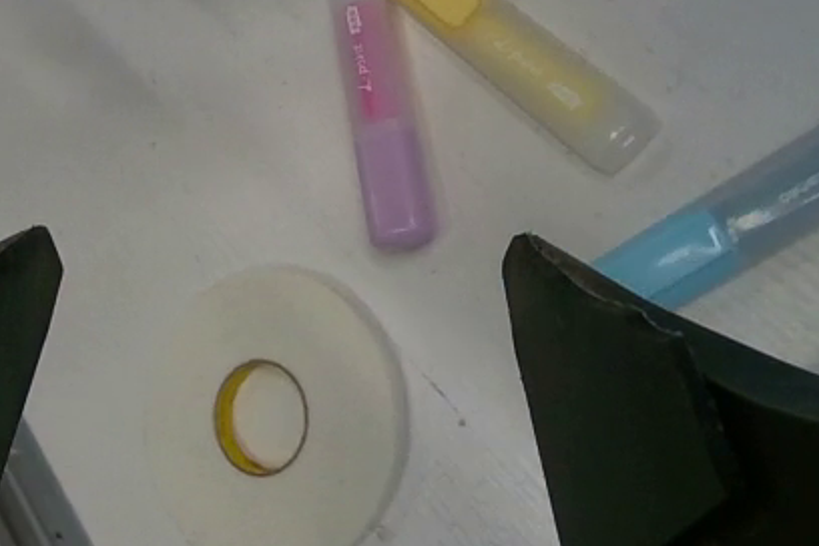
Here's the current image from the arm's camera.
I need to line up with the tape roll. How far sideways? Answer in mm. Format: JSON Use signs: + is right.
=> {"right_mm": -9}
sideways offset the pink highlighter at (x=376, y=133) vs gripper
Answer in mm. Format: JSON Positive means right.
=> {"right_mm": 28}
Align with the blue pen: left or right? Format: JSON
=> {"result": "right"}
After going 30 millimeters forward, am I still short of the blue pen? Format: JSON
=> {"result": true}
How far forward must the end effector still travel before its fingertips come level with the tape roll? Answer in mm. Format: JSON
=> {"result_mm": 30}
Find the left/right offset of the yellow highlighter at (x=526, y=61) relative to the tips of the gripper. Answer in mm. Format: JSON Count right as positive.
=> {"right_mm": 78}
